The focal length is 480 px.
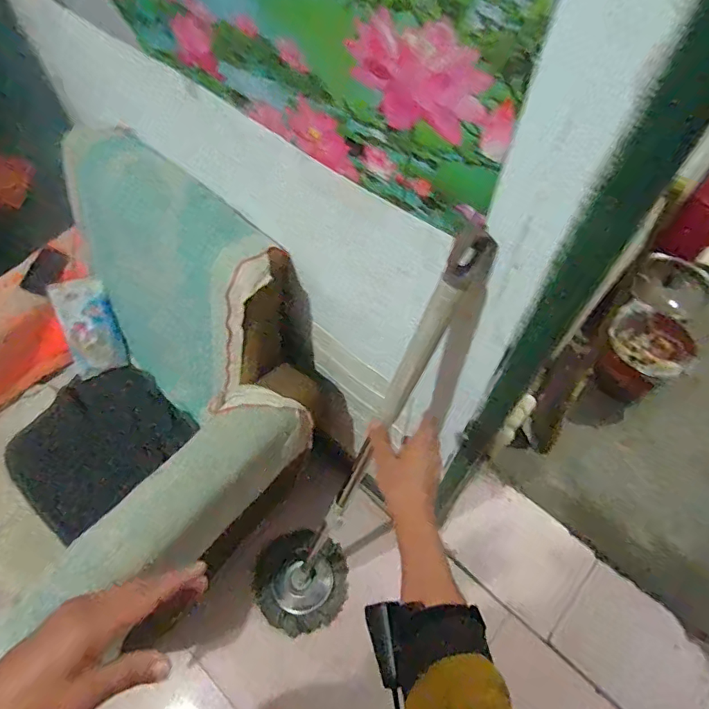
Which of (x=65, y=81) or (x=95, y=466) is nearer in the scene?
(x=65, y=81)

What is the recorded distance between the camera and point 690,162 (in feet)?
5.44

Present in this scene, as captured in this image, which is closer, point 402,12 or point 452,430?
point 402,12

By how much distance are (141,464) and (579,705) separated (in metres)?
1.11

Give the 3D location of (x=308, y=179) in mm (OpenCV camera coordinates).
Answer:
(-74, -277, 773)

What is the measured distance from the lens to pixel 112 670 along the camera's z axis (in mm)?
321

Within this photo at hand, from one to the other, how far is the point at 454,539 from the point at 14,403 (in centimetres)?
110.2

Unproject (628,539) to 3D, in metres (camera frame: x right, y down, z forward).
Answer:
(0.711, 0.482, 1.265)

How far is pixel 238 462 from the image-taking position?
0.80 m

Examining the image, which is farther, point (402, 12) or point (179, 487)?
point (179, 487)

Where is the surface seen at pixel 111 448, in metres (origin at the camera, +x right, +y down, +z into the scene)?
(-0.547, 0.212, 1.064)

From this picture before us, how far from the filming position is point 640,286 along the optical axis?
1455 mm

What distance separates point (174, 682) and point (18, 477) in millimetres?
586

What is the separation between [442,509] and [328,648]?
443 mm

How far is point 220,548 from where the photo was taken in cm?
118.9

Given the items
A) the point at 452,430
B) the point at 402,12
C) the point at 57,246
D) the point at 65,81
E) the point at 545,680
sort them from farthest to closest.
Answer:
the point at 545,680 → the point at 57,246 → the point at 65,81 → the point at 452,430 → the point at 402,12

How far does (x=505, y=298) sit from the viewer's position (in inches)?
20.26

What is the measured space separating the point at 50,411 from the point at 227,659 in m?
0.71

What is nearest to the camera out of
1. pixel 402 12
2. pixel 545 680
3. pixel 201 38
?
pixel 402 12

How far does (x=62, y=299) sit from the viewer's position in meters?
0.99

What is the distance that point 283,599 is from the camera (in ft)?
3.83

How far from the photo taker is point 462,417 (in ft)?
2.36

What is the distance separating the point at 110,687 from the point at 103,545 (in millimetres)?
479
